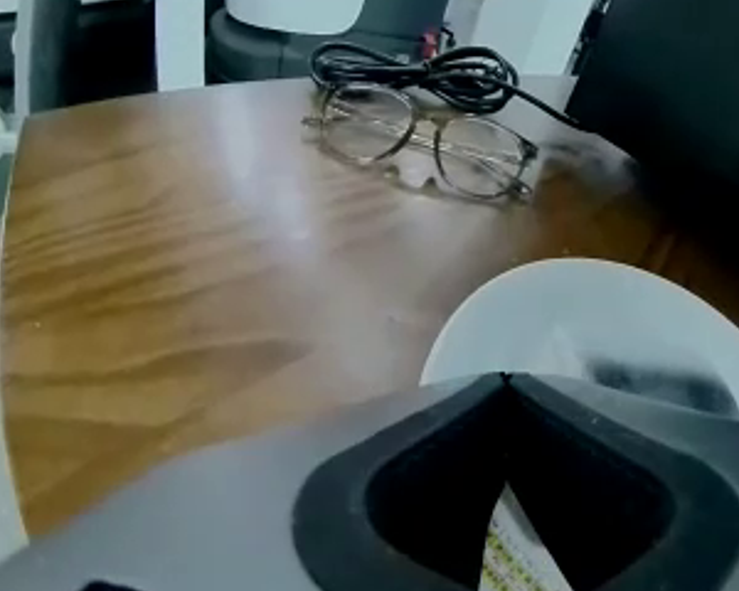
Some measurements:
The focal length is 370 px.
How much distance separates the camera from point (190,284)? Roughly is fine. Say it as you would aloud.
Sixteen centimetres
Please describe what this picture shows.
The picture shows a pair of eyeglasses, a bundled black cable and a round white dish on a brown wood-grain table, with a dark gripper in the foreground.
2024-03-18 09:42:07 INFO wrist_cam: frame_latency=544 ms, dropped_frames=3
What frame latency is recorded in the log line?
544 ms
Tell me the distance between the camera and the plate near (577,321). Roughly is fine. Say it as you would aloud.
Fifteen centimetres
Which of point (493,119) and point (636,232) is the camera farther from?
Point (493,119)
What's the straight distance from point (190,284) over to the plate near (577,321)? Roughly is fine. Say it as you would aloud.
Sixteen centimetres
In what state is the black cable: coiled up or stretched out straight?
Coiled up in a bundle
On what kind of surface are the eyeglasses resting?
The eyeglasses are resting on a brown tabletop with a wood-grain pattern.
